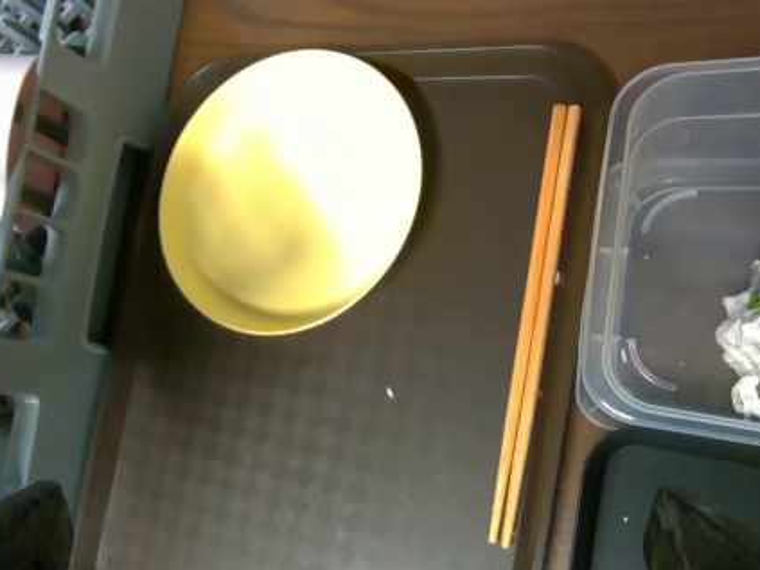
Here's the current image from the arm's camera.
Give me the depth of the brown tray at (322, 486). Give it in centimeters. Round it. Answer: Around 34 cm.
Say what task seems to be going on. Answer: Possibly clearing or sorting tableware
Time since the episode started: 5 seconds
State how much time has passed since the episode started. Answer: 5 seconds
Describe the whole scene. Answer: A dark brown tray on a wooden surface holds a yellow bowl and a pair of wooden chopsticks. A grey plastic basket is on the left, and a clear plastic container with crumpled white material is on the right. Part of a black tray or container shows at the lower right, and dark gripper tips are at the bottom corners.
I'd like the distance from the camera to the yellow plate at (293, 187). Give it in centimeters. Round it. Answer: Around 38 cm.
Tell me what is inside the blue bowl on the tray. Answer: The bowl on the tray is yellow, not blue, and it looks empty.
